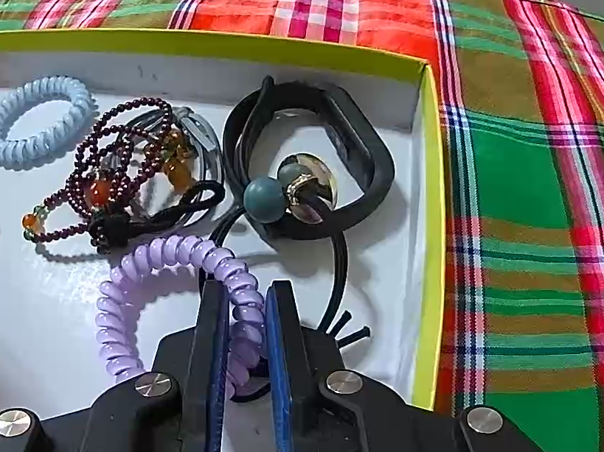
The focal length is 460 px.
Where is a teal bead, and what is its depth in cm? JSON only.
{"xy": [265, 201], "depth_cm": 12.9}
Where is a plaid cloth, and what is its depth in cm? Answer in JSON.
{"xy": [600, 313], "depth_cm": 11.9}
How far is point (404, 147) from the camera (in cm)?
17.0
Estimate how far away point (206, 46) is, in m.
0.176
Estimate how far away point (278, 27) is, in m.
0.211
